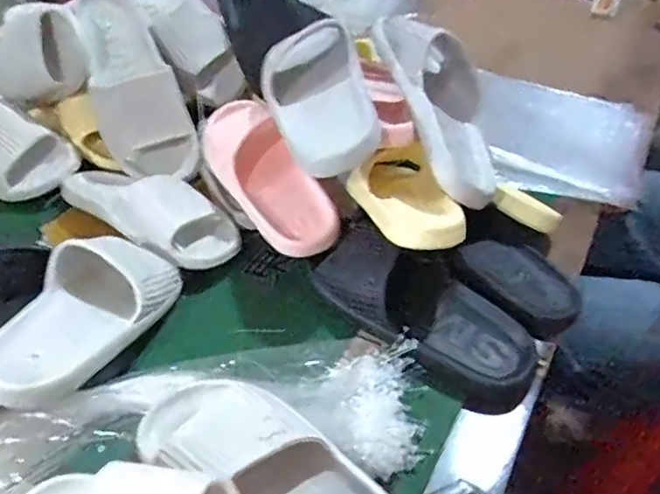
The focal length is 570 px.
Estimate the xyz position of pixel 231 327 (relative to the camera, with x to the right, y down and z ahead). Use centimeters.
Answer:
(-10.5, 8.6, 60.4)

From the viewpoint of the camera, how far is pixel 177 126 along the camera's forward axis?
74.7cm

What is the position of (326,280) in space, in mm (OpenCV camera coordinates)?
(-3, 35, 593)

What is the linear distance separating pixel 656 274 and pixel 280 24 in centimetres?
68.3

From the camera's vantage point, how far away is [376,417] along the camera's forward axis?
1.513 ft

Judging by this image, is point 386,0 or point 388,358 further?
point 386,0

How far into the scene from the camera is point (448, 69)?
645 millimetres

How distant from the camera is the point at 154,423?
0.476 meters

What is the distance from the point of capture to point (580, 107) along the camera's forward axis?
0.904 meters

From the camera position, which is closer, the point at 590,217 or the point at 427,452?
the point at 427,452

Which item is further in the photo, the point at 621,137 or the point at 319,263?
the point at 621,137

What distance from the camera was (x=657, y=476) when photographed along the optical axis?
0.755 metres

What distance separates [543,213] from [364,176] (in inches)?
8.50

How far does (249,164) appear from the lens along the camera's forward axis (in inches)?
25.58

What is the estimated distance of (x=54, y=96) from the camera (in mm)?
784

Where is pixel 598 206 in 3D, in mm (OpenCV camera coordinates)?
(357, -53, 756)

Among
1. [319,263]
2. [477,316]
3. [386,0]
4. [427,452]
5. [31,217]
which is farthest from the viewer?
[386,0]

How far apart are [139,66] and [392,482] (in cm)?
63.1

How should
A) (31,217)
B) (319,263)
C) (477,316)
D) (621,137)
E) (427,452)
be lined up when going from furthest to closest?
1. (621,137)
2. (31,217)
3. (319,263)
4. (477,316)
5. (427,452)

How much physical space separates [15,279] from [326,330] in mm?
312

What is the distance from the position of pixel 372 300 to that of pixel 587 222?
38.0cm

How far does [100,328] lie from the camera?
52.7 cm

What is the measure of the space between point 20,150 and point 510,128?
2.365ft
